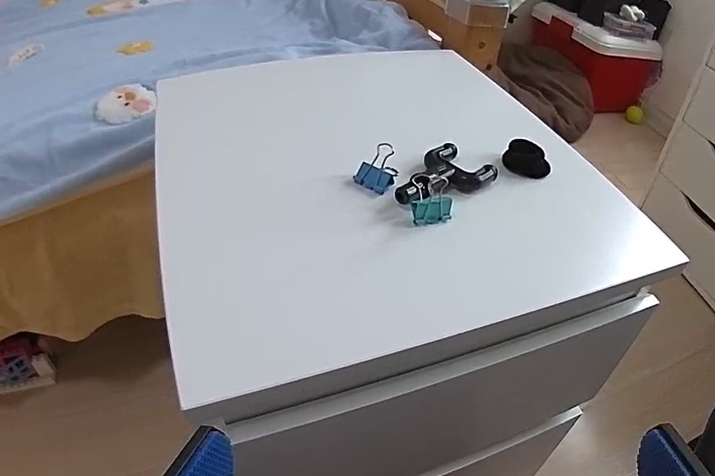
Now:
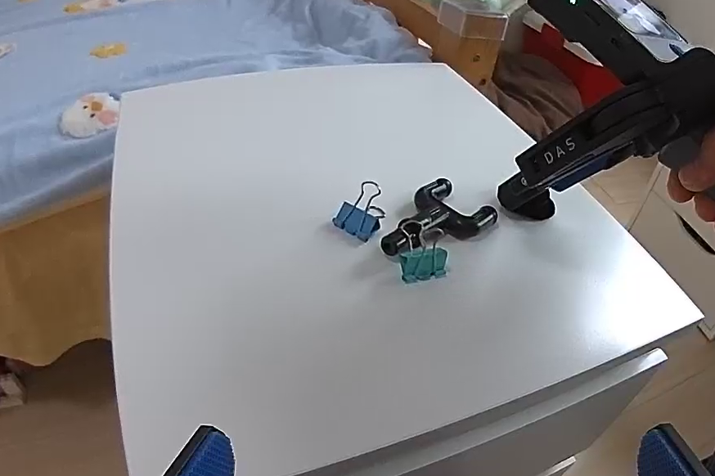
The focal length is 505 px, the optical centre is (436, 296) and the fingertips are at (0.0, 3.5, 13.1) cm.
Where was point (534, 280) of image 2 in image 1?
[531, 225]
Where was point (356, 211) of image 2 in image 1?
[373, 169]
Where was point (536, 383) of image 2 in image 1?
[532, 308]
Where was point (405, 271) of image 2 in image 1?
[415, 216]
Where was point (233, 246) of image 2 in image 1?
[265, 201]
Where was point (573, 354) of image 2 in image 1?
[568, 287]
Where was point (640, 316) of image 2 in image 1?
[628, 258]
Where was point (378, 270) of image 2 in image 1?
[392, 216]
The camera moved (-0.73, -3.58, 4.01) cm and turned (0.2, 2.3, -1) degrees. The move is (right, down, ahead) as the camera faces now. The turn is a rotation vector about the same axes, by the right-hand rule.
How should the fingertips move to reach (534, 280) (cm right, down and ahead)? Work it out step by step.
Same point in image 1: (531, 225)
Lens distortion: small
Corrected for the turn = (531, 225) rotated by (-0.2, -2.3, 1) degrees = (511, 229)
Disparity in y = 229 - 280 = -51 px
Pixels from centre = 229 - 296 = -67 px
Depth = (focal length * move down - pixels from centre * move ahead) / disparity = (505 * (-3.58) - (-67) * 4.01) / (-51) = (-1807.9 - (-268.67)) / (-51) = -1539.23 / (-51) = 30.2 cm
Right of the camera = (x - centre x) * depth / focal length = (534 - 436) * 30.2 / 505 = 5.9 cm
Down from the camera = (y - centre y) * depth / focal length = (280 - 296) * 30.2 / 505 = -1.0 cm
Offset = (right, down, depth) - fingertips = (5.9, -1.0, 30.2) - (0.0, 3.5, 13.1) = (5.9, -4.5, 17.1) cm
Between the fingers? no
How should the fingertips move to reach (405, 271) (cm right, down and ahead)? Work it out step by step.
Same point in image 1: (415, 216)
Lens distortion: small
Corrected for the turn = (415, 216) rotated by (-0.2, -2.3, 1) degrees = (396, 217)
Disparity in y = 217 - 271 = -54 px
Pixels from centre = 217 - 296 = -79 px
Depth = (focal length * move down - pixels from centre * move ahead) / disparity = (505 * (-3.58) - (-79) * 4.01) / (-54) = (-1807.9 - (-316.79)) / (-54) = -1491.11 / (-54) = 27.6 cm
Right of the camera = (x - centre x) * depth / focal length = (405 - 436) * 27.6 / 505 = -1.7 cm
Down from the camera = (y - centre y) * depth / focal length = (271 - 296) * 27.6 / 505 = -1.4 cm
Offset = (right, down, depth) - fingertips = (-1.7, -1.4, 27.6) - (0.0, 3.5, 13.1) = (-1.7, -4.9, 14.5) cm
Between the fingers? no
